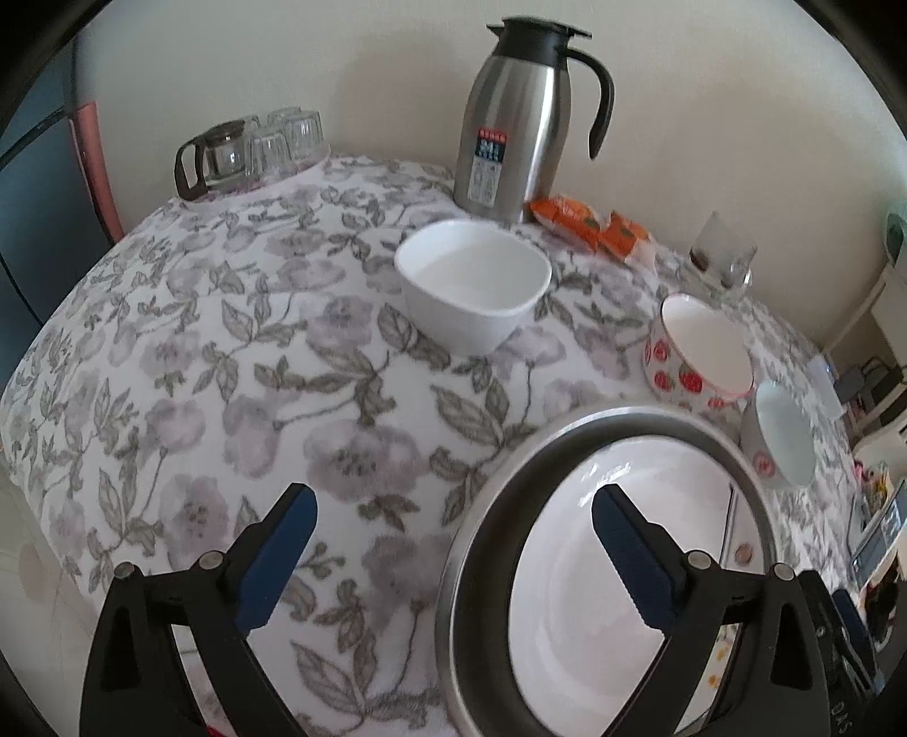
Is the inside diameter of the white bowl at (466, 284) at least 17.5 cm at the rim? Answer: nope
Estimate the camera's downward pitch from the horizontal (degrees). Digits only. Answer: 53
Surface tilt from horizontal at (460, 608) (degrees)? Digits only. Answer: 2
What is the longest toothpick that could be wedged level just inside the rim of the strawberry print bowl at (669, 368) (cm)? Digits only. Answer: 10.6
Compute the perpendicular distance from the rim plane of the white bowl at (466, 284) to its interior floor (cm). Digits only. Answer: 5.7
